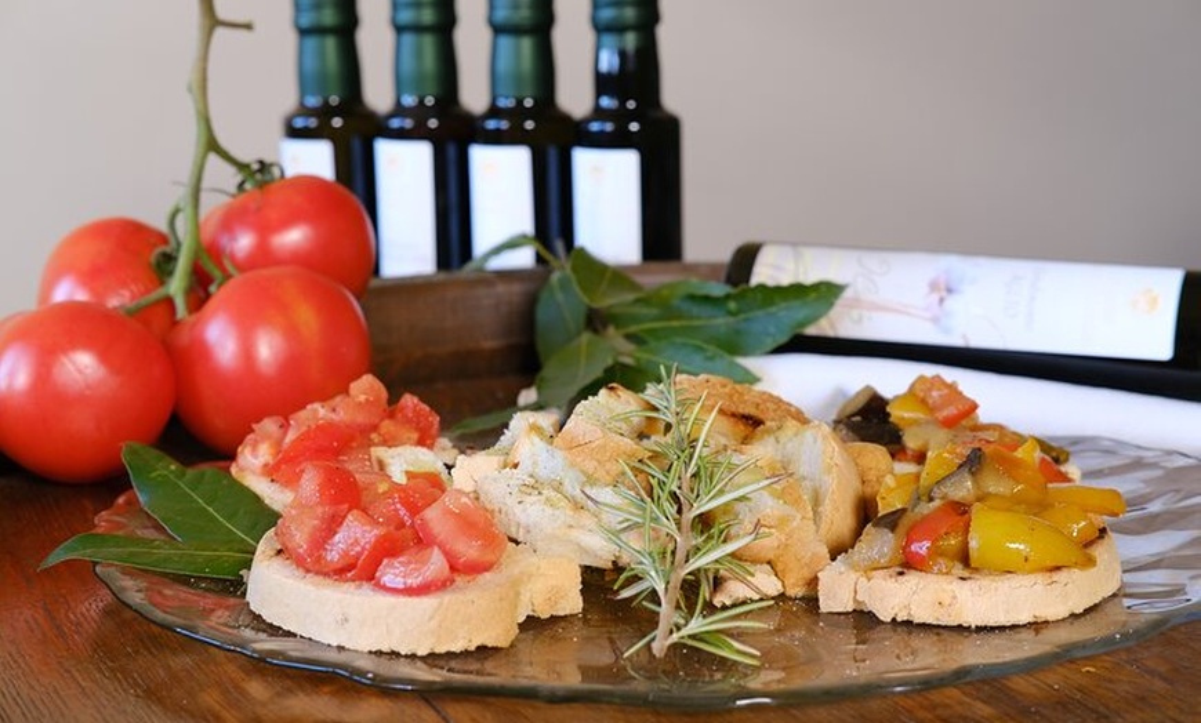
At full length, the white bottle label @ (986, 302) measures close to 0.173 m.
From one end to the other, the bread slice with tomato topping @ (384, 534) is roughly 0.109 m.
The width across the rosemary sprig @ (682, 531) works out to 0.044 m.
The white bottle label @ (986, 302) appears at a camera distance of 1.069 m.
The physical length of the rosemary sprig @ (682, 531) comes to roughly 0.081 m.
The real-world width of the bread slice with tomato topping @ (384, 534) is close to 0.076 m.
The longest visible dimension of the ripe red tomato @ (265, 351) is 0.080 m.
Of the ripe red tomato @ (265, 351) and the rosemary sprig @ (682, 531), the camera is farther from the ripe red tomato.
